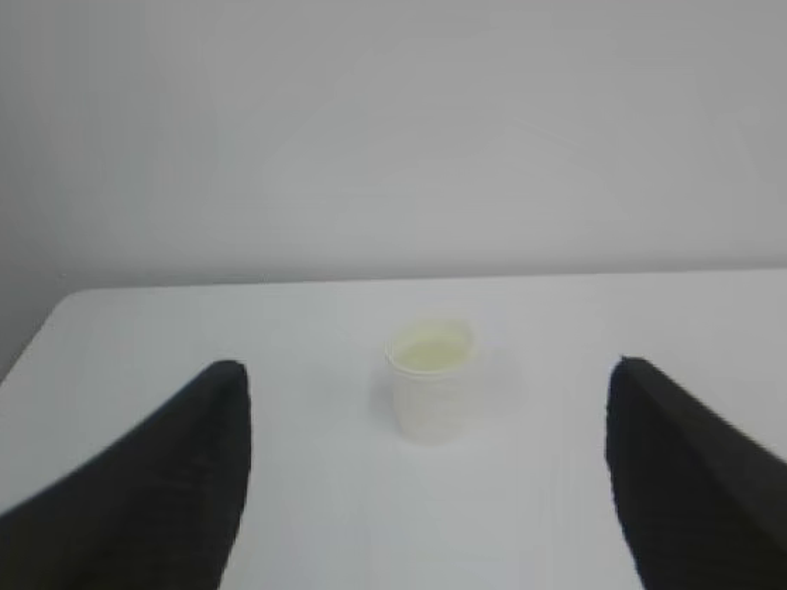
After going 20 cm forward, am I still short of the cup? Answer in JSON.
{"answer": true}
